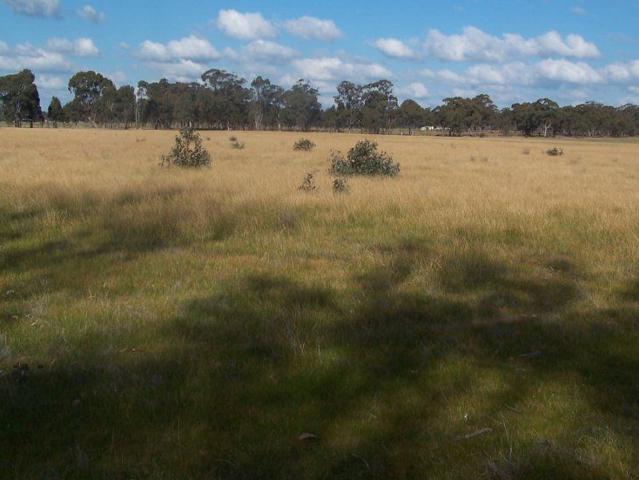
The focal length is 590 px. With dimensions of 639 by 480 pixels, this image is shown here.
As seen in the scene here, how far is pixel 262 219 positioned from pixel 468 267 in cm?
429

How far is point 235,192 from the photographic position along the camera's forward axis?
45.1 feet

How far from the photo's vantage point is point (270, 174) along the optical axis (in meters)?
19.6

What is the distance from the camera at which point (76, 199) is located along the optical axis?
12.0m

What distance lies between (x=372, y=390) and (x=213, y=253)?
15.7ft

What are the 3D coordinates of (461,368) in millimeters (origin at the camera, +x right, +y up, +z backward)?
(1114, -1001, -4649)

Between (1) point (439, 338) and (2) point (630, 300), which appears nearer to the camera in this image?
(1) point (439, 338)

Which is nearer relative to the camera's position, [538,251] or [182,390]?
[182,390]

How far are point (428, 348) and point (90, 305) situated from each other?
11.0 ft

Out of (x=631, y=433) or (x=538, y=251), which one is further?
(x=538, y=251)

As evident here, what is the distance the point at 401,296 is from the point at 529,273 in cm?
205

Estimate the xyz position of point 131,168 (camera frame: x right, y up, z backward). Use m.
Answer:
(-6.65, 2.52, -21.06)

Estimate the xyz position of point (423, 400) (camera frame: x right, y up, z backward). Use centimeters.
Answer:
(72, -111, -413)

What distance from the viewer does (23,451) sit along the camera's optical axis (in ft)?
11.3

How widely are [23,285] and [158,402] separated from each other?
3.55m

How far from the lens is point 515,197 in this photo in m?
13.8

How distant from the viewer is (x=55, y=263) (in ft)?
25.6

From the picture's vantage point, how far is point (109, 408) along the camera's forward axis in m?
3.94

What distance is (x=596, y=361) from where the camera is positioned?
480 cm

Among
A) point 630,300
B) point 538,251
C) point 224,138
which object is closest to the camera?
point 630,300

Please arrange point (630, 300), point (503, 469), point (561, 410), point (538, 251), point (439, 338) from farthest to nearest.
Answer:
point (538, 251) > point (630, 300) > point (439, 338) > point (561, 410) > point (503, 469)

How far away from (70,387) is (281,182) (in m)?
12.6

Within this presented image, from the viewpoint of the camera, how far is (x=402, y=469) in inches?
131
